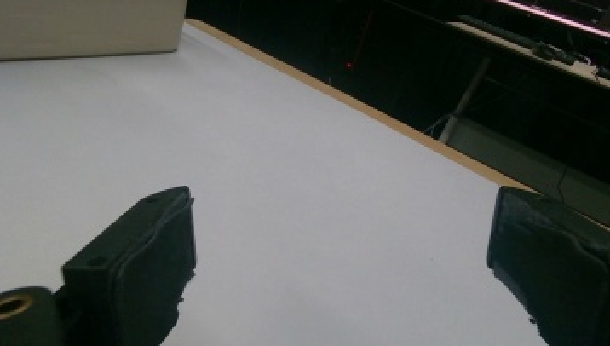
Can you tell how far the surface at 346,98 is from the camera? 57.4 centimetres
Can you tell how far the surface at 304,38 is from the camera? 163.0 centimetres
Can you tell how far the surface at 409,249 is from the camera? 26.7 centimetres
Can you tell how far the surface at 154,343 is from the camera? 7.3 centimetres
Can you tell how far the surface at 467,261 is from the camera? 27.5 centimetres
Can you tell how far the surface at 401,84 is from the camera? 174.4 centimetres
